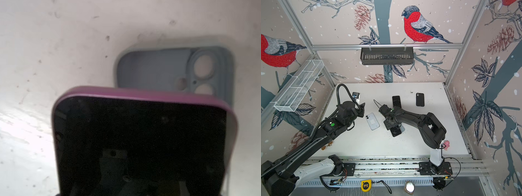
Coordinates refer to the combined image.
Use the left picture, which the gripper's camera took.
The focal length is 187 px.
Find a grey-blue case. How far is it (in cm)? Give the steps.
Position in the image: (160, 67)
Endpoints: (119, 58), (234, 77)
Span in pixels = √((234 - 119)² + (77 - 58)²) = 117 px
Real span ≈ 7.9 cm
Distance from the camera = focal length × real span / span in pixels = 187 × 7.9 / 117 = 12.6 cm
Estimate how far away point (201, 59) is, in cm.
12.2
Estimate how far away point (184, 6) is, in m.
0.12
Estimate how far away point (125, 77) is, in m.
0.12
